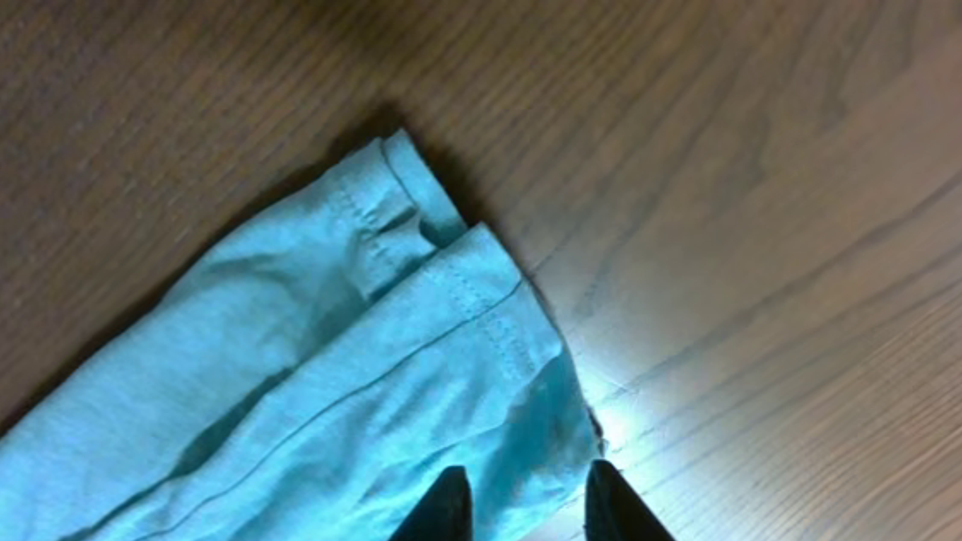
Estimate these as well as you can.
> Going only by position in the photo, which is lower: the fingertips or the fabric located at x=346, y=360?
The fingertips are lower in the photo.
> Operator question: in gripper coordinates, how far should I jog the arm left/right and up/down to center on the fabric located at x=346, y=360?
Move the gripper 5.9 cm to the left and 2.2 cm down.
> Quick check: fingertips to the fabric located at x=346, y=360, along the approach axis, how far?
The fabric located at x=346, y=360: 8.6 cm.
